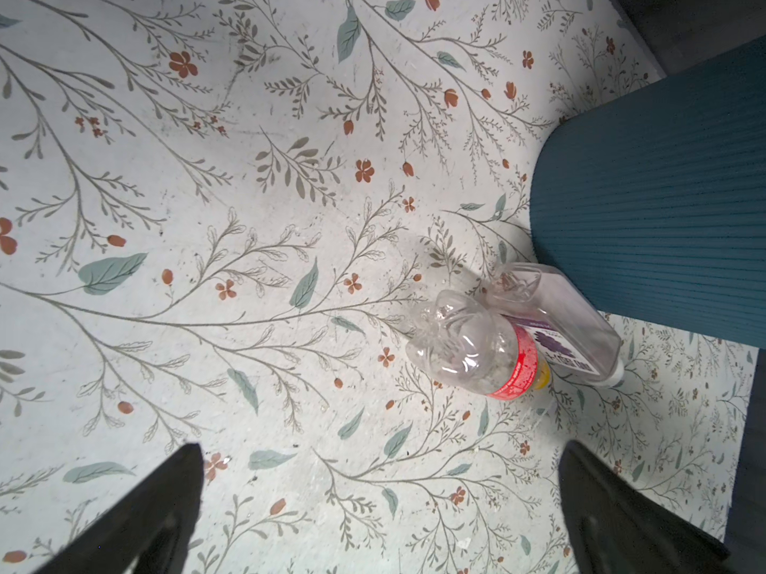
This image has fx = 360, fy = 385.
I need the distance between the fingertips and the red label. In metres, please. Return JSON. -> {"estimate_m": 0.220}
